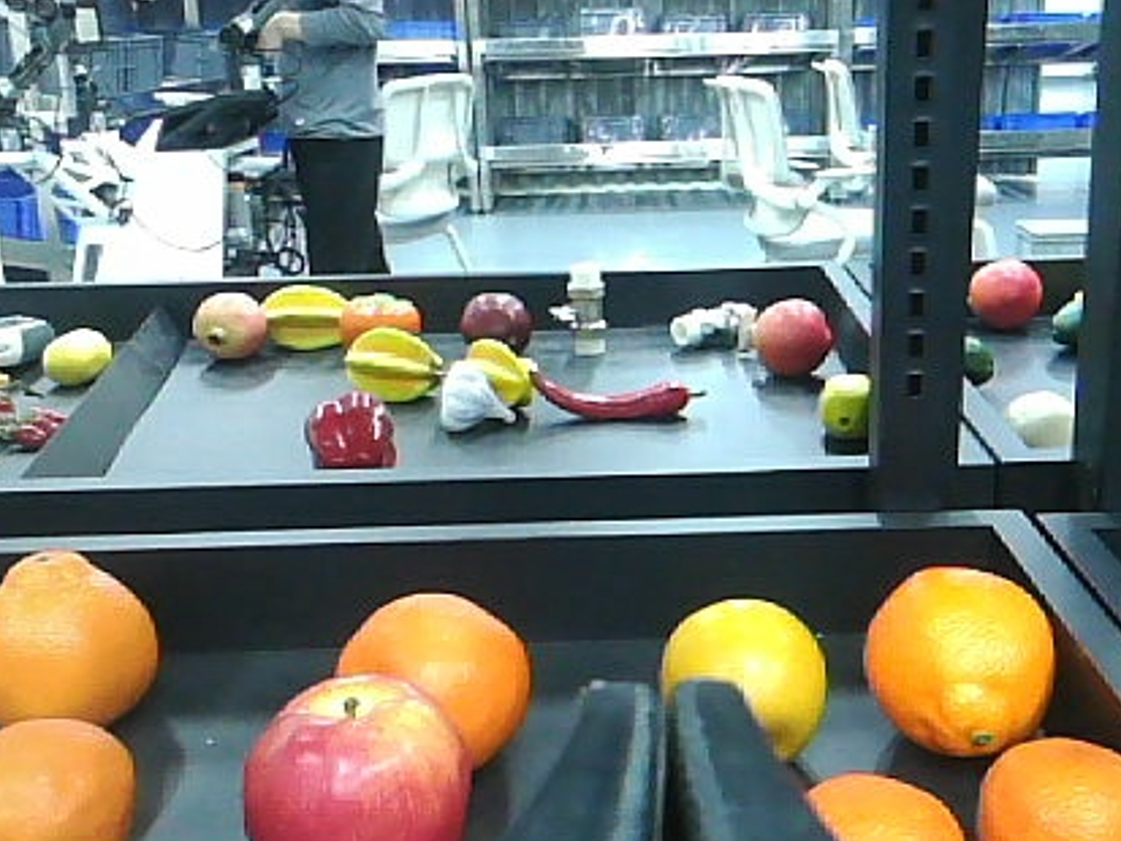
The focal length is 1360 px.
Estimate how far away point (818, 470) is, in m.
0.939
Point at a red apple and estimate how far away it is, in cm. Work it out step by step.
Location: (359, 774)
Edge pixels: (245, 793), (468, 793)
Apparent span = 468 - 245 = 223 px
Actual span ~ 9.3 cm
Distance = focal length * actual span / apparent span = 1360 * 9.3 / 223 = 56.7 cm
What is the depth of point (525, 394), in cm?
129.1
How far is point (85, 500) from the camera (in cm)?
93.4
